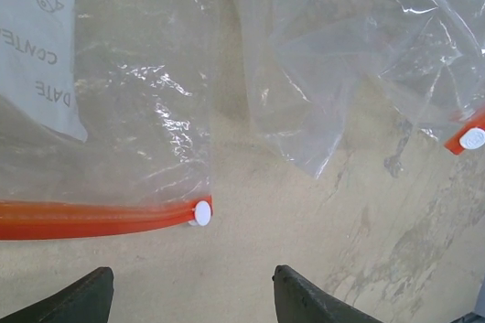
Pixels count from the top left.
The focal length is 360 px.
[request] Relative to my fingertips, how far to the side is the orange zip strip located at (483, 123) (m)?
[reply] Roughly 0.201 m right for the orange zip strip located at (483, 123).
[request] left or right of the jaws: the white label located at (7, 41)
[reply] Left, judging by the image.
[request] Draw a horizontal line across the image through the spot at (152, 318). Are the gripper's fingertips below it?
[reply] No.
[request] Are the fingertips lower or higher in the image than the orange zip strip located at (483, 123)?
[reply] The fingertips are lower in the image.
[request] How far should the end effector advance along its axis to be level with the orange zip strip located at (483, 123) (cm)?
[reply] It's 13.2 cm.
